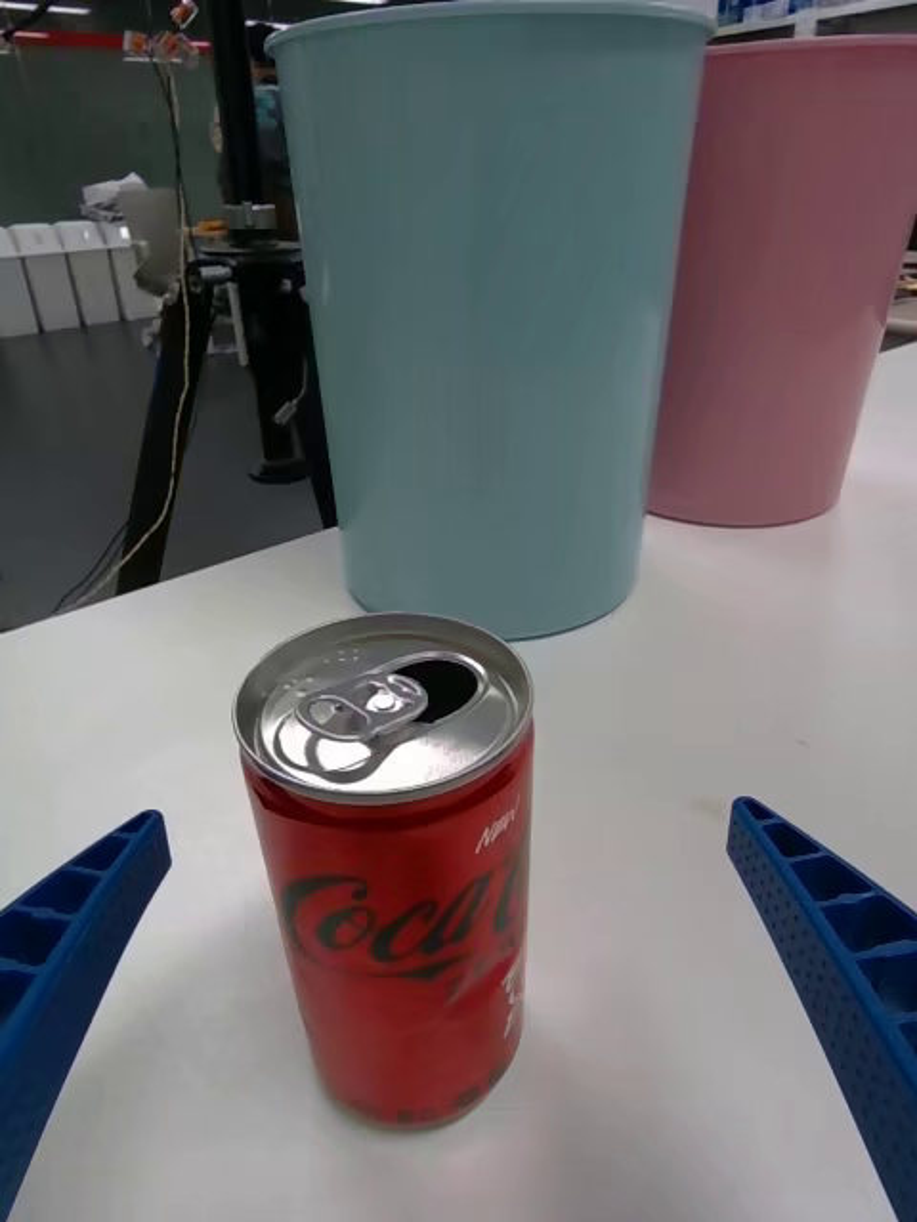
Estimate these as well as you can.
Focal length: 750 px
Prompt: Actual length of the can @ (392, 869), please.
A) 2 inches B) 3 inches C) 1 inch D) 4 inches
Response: D) 4 inches

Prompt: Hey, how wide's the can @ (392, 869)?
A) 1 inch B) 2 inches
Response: B) 2 inches

